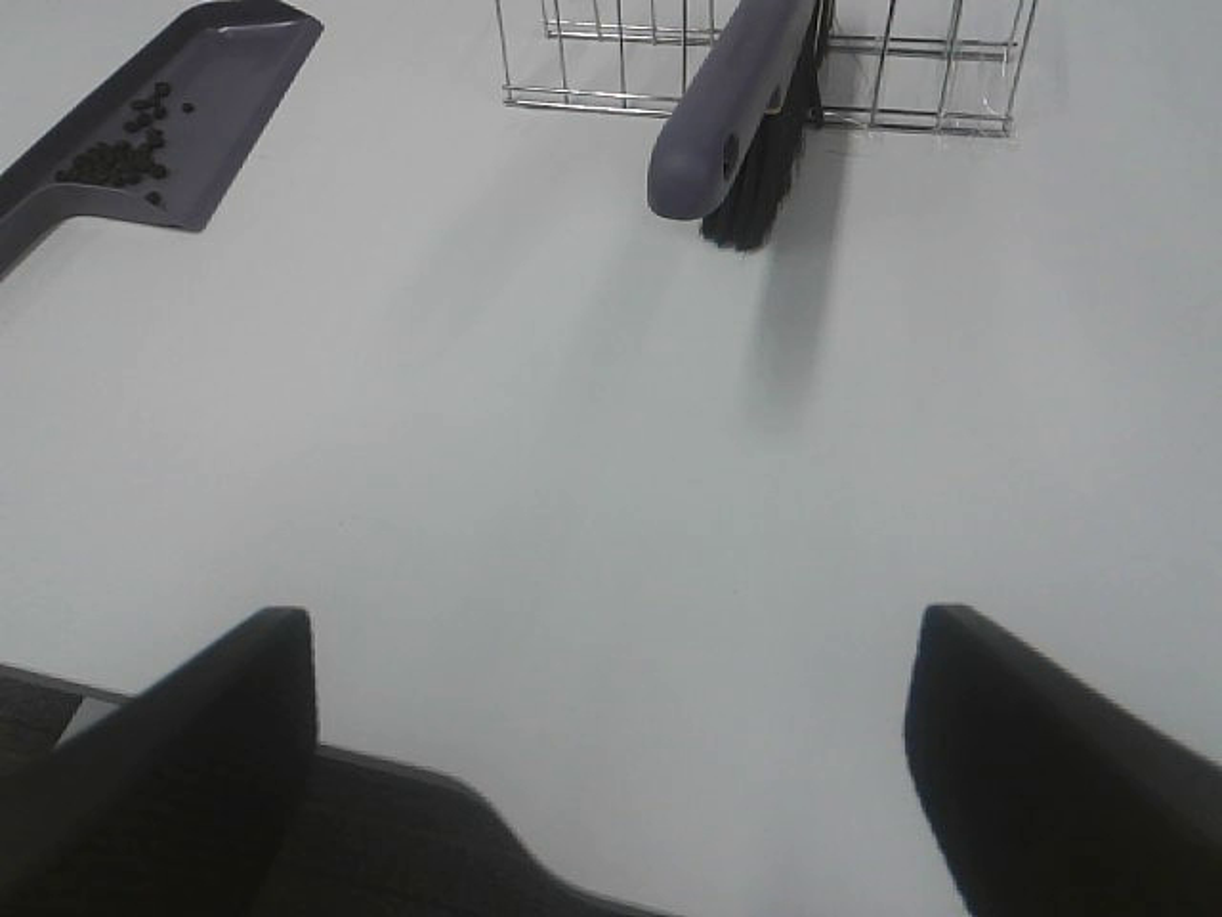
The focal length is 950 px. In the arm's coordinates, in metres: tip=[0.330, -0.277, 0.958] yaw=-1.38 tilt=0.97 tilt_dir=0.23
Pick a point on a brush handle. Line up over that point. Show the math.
Brush handle: pixel (716, 106)
Where the gripper would land: below the picture
Offset right in the picture ≈ 0.036 m
Offset up in the picture ≈ 0.241 m
Picture right, in the arm's axes = (cos(yaw), sin(yaw)) = (cos(-1.38), sin(-1.38)) = (0.190, -0.982)
Picture up, in the arm's axes = (-sin(yaw), cos(yaw)) = (0.982, 0.190)
Move = offset right × picture right + offset up × picture up = 0.036 × (0.190, -0.982) + 0.241 × (0.982, 0.190) = (0.244, 0.010) m
Target = tip + move = (0.330, -0.277) + (0.244, 0.010) = (0.574, -0.267) m
Length of the move = √(0.244² + 0.010²) = 0.244 m
Lined up already (within 0.02 m)? 0.244 ≥ 0.02, so no
